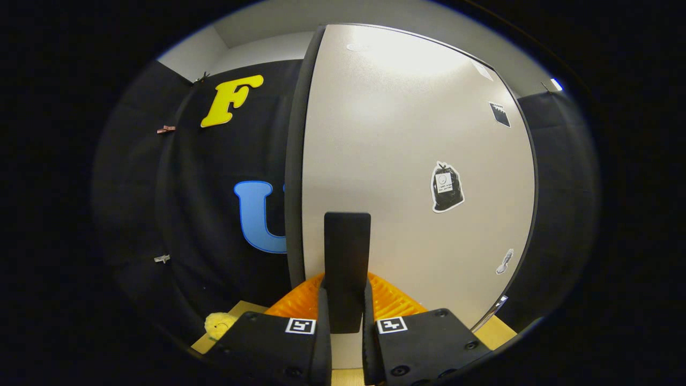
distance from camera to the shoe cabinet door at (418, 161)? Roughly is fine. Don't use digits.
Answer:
sixteen centimetres
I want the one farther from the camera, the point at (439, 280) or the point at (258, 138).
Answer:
the point at (258, 138)
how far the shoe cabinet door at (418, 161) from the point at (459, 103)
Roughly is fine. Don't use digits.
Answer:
twelve centimetres
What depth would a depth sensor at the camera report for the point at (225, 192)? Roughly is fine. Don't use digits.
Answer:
fifty-three centimetres
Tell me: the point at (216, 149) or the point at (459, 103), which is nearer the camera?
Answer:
the point at (459, 103)
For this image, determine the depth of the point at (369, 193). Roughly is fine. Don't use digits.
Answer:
sixteen centimetres
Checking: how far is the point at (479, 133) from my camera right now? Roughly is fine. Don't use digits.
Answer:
sixteen centimetres
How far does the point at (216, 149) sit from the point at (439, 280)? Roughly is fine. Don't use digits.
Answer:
seventy-nine centimetres
